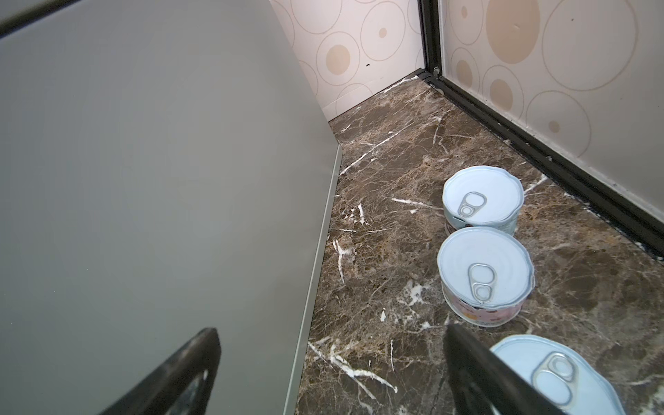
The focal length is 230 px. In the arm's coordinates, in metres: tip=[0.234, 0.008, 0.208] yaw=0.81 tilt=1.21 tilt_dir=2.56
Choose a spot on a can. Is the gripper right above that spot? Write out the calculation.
Can: at (485, 265)
Going straight down, the gripper lands at: (415, 384)
Gap right in the image ≈ 0.091 m
Gap up in the image ≈ 0.074 m
Image right, in the arm's axes = (cos(yaw), sin(yaw)) = (cos(0.81), sin(0.81)) = (0.689, 0.724)
Image up, in the arm's axes = (-sin(yaw), cos(yaw)) = (-0.724, 0.689)
Move = gap right · image right + gap up · image up = 0.091 · (0.689, 0.724) + 0.074 · (-0.724, 0.689) = (0.009, 0.117) m
New position = tip + move = (0.234, 0.008) + (0.009, 0.117) = (0.243, 0.125) m
Length of the move = √(0.009² + 0.117²) = 0.117 m
Lined up (within 0.02 m)? 0.117 ≥ 0.02, so no
